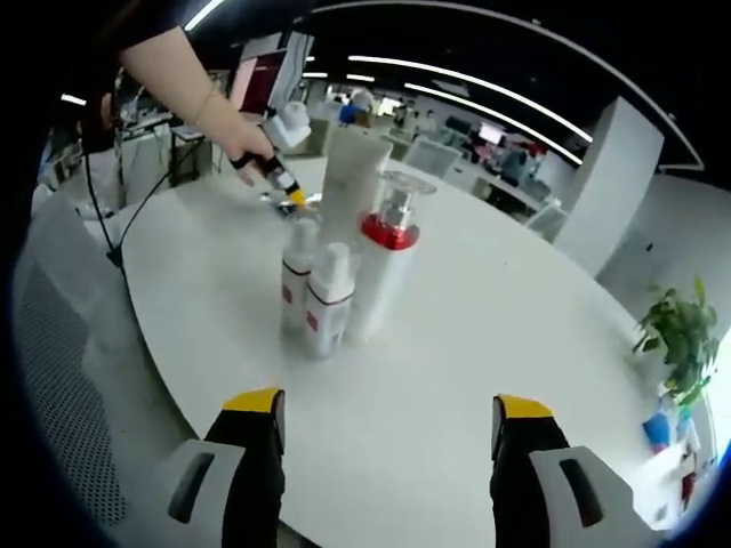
<question>What's the distance from my viewpoint to the spot at pixel (353, 344)? Give it in inches. No need to be exact. Digits only.</question>
<answer>9</answer>
<question>Say how far the spot at pixel (353, 344) is from the spot at pixel (486, 255). Give it in inches. No need to be exact. Digits only.</question>
<answer>16</answer>
<question>Next, the distance between the spot at pixel (279, 163) and the spot at pixel (480, 268). Give it in inches. No need to be exact. Digits only.</question>
<answer>17</answer>
<question>Let me know the depth of the spot at pixel (537, 260). Give it in inches. No need to be exact. Digits only.</question>
<answer>25</answer>
<question>How far into the scene is the spot at pixel (480, 268), counting from the camera? Give it in inches. No need to be exact. Digits only.</question>
<answer>18</answer>
